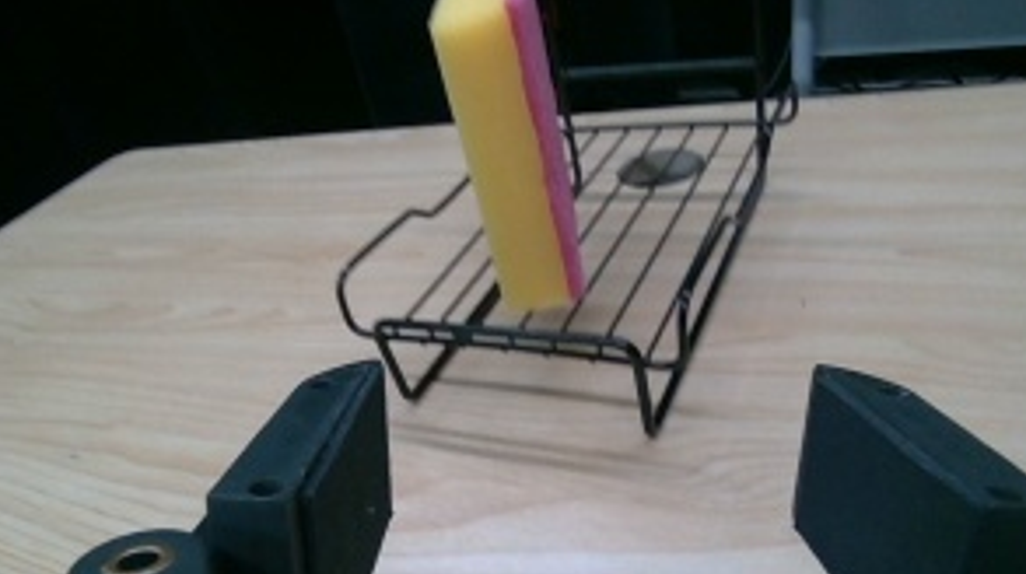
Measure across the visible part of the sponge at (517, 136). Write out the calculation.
True size ≈ 3.0 cm
Edges: (465, 147), (554, 129)
Size in pixels = √((554 − 465)² + (147 − 129)²) = 91 px
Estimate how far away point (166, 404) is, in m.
0.373
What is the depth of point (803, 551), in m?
0.227
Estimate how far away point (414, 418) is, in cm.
31.7
